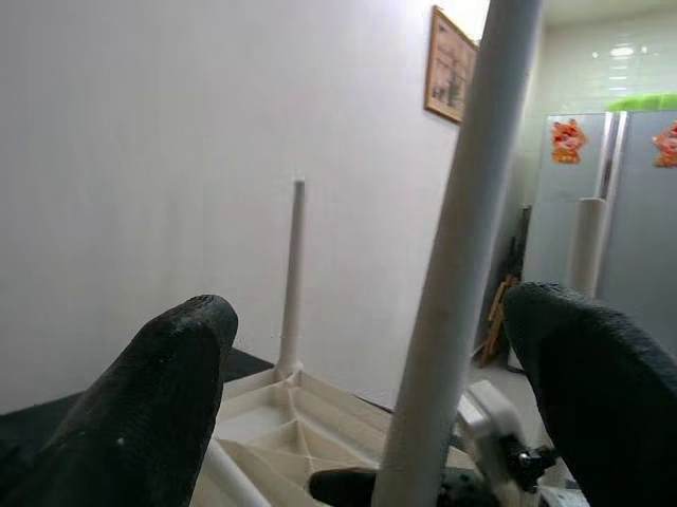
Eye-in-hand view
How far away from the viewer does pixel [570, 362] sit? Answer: 76 millimetres
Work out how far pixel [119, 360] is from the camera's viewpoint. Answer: 69 millimetres
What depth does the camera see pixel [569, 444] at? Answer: 78 millimetres
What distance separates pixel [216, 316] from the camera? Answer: 89 millimetres
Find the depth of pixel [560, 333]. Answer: 80 millimetres
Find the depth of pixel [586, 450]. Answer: 73 millimetres
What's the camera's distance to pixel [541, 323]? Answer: 87 millimetres
